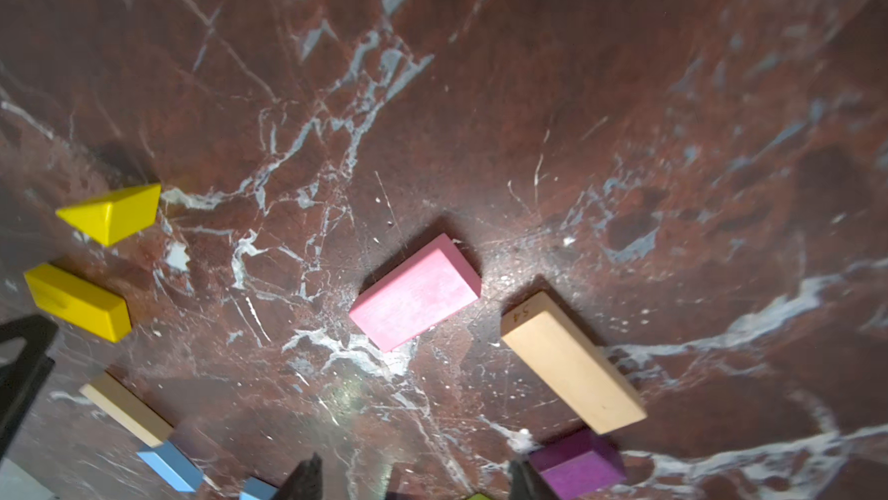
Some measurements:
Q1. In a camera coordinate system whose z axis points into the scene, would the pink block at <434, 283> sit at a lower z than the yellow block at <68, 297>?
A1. Yes.

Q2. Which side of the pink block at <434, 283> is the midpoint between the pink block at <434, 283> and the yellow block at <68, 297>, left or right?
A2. Left.

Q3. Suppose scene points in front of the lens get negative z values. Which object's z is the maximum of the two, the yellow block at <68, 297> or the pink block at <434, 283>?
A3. The pink block.

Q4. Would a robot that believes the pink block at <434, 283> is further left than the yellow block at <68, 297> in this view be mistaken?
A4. Yes.

